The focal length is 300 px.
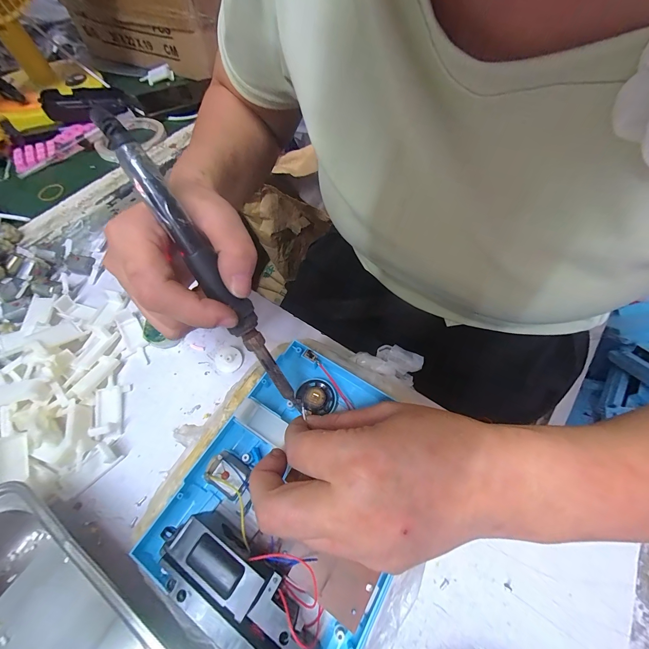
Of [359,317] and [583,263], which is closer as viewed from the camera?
[583,263]

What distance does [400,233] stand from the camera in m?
0.22

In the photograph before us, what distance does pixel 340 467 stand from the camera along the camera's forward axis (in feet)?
0.46

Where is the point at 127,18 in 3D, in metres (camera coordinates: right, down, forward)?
(-0.315, -0.491, 0.478)

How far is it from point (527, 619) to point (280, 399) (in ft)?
0.69

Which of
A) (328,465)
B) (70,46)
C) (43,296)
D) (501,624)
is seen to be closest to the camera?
(328,465)

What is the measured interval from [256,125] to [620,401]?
69.5 cm

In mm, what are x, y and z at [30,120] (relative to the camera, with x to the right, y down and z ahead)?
(-431, -299, 436)

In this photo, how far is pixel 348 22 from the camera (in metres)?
0.17

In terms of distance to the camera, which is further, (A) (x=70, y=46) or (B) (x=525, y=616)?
(A) (x=70, y=46)

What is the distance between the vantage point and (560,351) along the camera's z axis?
32.8 cm

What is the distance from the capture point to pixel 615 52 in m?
0.12

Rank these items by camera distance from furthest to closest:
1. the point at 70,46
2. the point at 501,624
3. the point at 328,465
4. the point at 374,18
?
the point at 70,46 > the point at 501,624 > the point at 374,18 > the point at 328,465

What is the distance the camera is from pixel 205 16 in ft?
1.51

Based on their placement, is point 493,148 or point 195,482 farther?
point 195,482

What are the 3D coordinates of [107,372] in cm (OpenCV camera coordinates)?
(-18.9, 4.2, 25.9)

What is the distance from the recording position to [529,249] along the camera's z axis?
0.18 m

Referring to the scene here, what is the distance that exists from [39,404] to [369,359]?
0.866ft

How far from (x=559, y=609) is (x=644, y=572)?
6.7cm

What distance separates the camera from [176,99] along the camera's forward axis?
571 millimetres

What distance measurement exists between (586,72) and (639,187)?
2.40 inches

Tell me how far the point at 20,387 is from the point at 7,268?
150mm

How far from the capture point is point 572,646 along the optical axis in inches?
7.12
